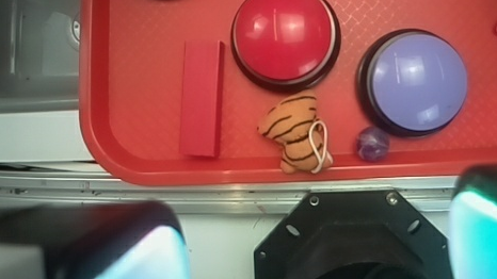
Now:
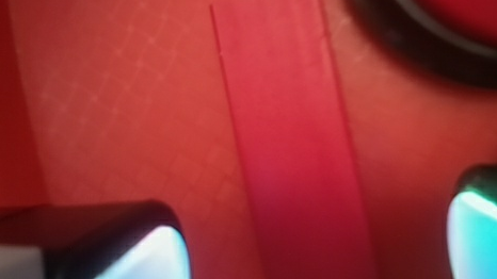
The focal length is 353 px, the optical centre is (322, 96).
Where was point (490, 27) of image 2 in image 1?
[257, 69]
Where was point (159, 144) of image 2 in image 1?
[156, 82]
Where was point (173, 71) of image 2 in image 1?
[167, 58]
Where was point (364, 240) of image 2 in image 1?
[213, 124]
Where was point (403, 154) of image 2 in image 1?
[238, 105]
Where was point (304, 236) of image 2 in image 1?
[195, 119]
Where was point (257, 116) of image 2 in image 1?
[191, 79]
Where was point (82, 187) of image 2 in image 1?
[122, 91]
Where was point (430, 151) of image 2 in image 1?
[247, 106]
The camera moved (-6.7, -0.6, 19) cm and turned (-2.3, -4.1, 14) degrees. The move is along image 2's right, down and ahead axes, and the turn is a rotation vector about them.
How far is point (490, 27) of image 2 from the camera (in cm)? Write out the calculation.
Same point in image 1: (257, 69)
Lens distortion: small
With the camera's turn undone = (257, 69) rotated by (2.3, 4.1, -14) degrees = (276, 69)
Disparity in x = 276 - 490 = -214 px
Pixels from centre = 276 - 322 = -46 px
Depth = (focal length * move right - pixels from centre * move ahead) / disparity = (353 * (-6.7) - (-46) * 19) / (-214) = (-2365.1 - (-874)) / (-214) = -1491.1 / (-214) = 7.0 cm
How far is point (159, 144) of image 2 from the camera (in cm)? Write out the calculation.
Same point in image 1: (156, 82)
Lens distortion: small
With the camera's turn undone = (156, 82) rotated by (2.3, 4.1, -14) degrees = (185, 105)
Disparity in y = 105 - 144 = -39 px
Pixels from centre = 105 - 96 = 9 px
Depth = (focal length * move down - pixels from centre * move ahead) / disparity = (353 * (-0.6) - 9 * 19) / (-39) = (-211.8 - 171) / (-39) = -382.8 / (-39) = 9.8 cm
